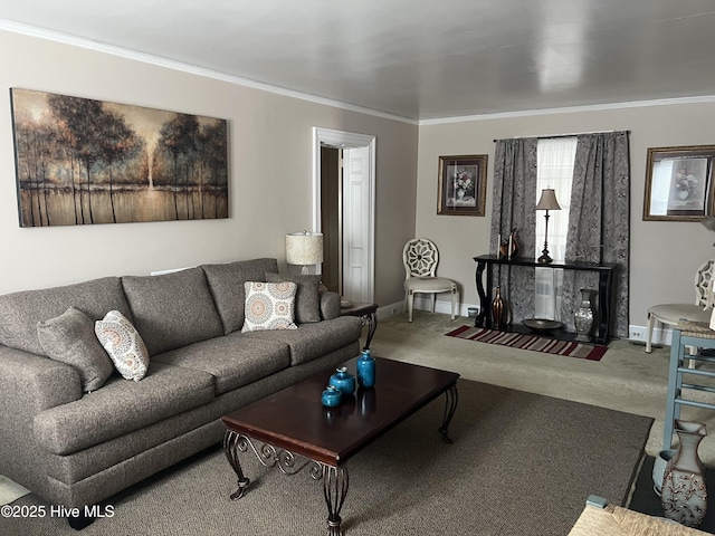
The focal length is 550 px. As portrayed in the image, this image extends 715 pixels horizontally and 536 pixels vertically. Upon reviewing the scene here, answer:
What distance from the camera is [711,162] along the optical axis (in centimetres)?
514

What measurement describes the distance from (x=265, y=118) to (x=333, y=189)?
276cm

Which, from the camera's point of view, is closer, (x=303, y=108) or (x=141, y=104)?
(x=141, y=104)

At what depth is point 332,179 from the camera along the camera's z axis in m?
7.38

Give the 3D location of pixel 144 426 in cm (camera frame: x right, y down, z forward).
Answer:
(-102, 76, 263)

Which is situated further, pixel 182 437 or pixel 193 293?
pixel 193 293

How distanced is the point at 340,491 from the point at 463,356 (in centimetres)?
261

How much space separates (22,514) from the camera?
2514mm

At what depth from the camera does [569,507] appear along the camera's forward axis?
260 centimetres

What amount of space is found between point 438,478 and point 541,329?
11.1ft

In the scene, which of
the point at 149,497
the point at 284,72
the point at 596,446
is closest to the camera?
the point at 149,497

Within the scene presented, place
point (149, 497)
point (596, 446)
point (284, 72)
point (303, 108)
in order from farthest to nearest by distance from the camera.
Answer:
point (303, 108) > point (284, 72) > point (596, 446) > point (149, 497)

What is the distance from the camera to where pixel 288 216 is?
4977mm

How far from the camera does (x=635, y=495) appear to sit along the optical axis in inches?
85.3

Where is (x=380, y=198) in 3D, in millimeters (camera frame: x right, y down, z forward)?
(258, -787, 6188)

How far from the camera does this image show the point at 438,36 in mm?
3174

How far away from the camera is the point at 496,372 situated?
4598mm

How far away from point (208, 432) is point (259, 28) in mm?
2252

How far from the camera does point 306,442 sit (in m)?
2.33

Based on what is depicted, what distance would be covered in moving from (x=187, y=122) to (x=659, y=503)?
143 inches

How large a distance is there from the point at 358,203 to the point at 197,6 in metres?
3.46

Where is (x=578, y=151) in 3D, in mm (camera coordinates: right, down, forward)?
(2288, -1210, 5691)

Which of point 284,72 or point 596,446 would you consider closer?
point 596,446
